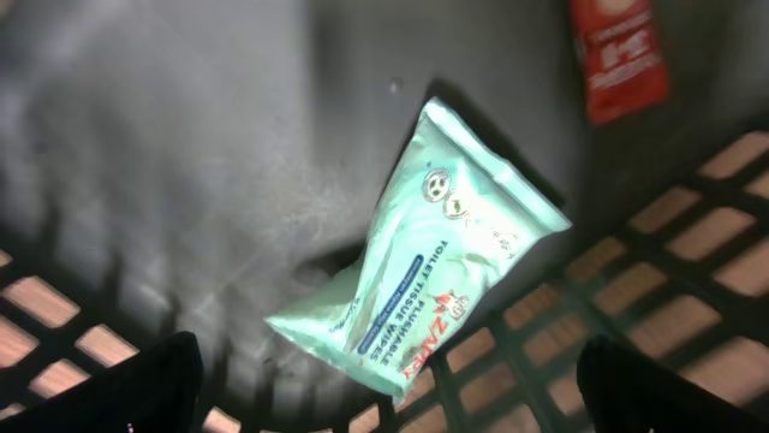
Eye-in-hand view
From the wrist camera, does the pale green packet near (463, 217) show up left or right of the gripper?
right

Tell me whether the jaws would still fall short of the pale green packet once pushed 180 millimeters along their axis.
no

